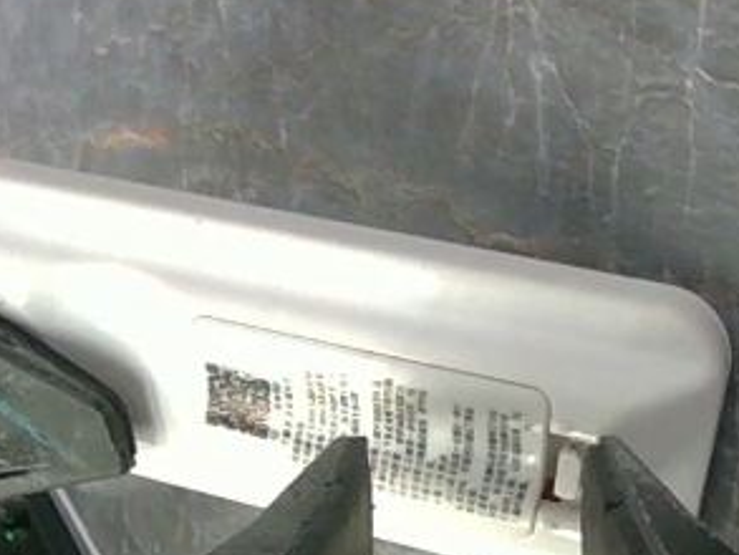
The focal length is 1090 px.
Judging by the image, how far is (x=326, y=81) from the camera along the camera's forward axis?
25.5cm

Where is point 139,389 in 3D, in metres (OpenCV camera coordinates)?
(-0.035, 0.018, 0.173)

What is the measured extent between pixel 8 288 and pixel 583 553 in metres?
0.098

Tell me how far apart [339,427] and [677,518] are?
63mm

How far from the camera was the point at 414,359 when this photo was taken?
0.509 ft

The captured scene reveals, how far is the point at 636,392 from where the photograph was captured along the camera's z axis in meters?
0.147

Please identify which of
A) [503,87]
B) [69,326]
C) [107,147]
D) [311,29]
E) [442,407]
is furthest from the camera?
[107,147]

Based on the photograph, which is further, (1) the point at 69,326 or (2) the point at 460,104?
(2) the point at 460,104

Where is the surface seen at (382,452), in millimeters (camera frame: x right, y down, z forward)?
(2, 26, 158)

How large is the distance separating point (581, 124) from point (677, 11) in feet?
0.087

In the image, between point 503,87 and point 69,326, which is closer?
point 69,326

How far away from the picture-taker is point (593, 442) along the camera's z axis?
0.465 ft

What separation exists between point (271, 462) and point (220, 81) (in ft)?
0.521

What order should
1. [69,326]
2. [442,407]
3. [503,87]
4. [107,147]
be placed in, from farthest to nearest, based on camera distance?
[107,147]
[503,87]
[69,326]
[442,407]

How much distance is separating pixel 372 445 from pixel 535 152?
2.54 inches

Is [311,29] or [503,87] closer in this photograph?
[503,87]

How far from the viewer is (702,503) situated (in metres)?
0.163

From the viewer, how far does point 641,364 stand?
146 millimetres

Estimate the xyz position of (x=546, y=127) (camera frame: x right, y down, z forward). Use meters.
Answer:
(0.032, -0.026, 0.191)

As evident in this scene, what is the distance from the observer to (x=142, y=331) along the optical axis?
16.9cm

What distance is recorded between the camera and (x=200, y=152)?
1.033 ft

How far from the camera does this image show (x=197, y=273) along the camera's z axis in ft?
0.540

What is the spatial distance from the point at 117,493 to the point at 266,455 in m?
0.244
